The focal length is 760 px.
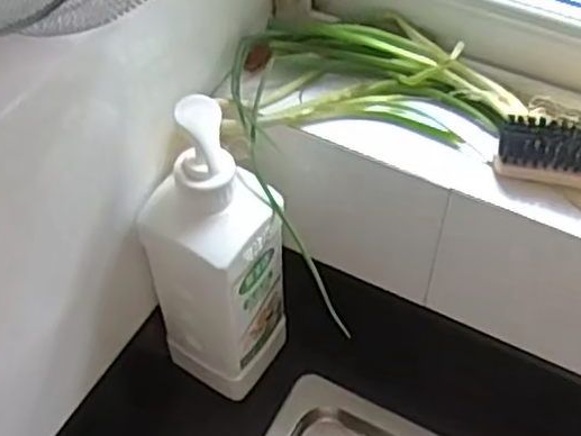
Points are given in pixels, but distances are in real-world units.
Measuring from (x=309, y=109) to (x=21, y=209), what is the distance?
8.20 inches

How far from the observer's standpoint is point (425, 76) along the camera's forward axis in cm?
53.3

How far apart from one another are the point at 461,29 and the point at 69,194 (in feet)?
0.97

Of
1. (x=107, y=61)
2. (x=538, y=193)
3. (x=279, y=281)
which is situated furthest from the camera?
(x=279, y=281)

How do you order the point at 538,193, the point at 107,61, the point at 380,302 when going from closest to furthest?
the point at 107,61 → the point at 538,193 → the point at 380,302

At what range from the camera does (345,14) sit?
0.58m

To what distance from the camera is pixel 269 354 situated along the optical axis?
651 millimetres

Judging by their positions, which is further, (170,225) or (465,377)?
(465,377)

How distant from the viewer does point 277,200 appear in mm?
517

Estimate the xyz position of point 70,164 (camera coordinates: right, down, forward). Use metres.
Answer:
(-0.129, -0.031, 0.445)

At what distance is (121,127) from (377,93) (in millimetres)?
181

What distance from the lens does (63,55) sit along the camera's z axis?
1.335 ft

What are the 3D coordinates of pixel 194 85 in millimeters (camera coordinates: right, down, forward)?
(-67, -93, 534)

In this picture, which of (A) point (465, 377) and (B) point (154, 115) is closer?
(B) point (154, 115)

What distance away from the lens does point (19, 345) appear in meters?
0.46

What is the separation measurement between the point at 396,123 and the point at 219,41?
14.0cm

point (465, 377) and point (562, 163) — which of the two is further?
point (465, 377)

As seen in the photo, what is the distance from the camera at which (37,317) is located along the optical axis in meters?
0.47

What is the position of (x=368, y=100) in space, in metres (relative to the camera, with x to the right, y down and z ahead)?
(0.055, -0.083, 0.536)

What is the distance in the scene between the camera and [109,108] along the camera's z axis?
1.503 feet

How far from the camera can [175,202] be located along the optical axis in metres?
0.50

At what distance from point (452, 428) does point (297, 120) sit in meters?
0.35
